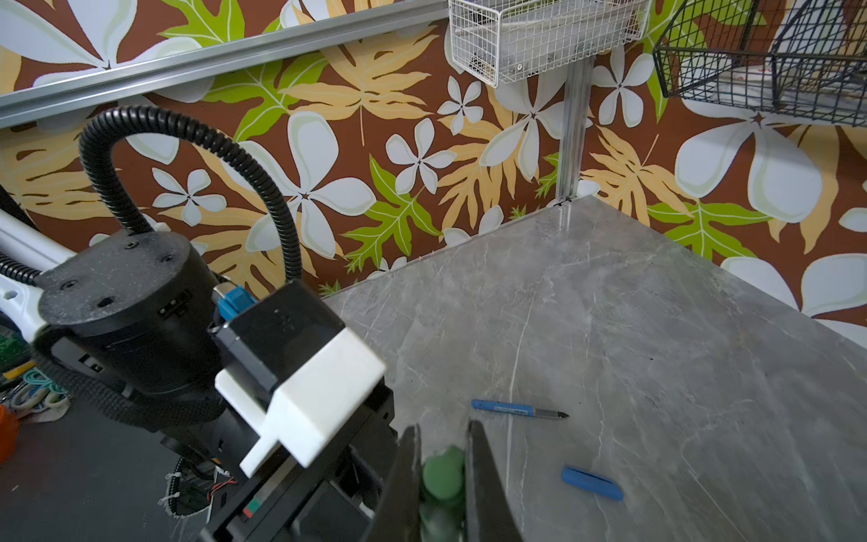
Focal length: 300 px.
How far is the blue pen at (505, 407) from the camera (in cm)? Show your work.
Real size ≈ 12.3 cm
Edge pixels: (471, 403), (568, 416)
Size in pixels = sqrt((568 - 471)^2 + (416 - 403)^2) = 98 px
Depth = focal length * real size / size in pixels = 300 * 12.3 / 98 = 37.7 cm
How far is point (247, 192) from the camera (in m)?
0.533
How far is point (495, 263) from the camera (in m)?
0.625
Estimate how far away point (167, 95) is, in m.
0.430
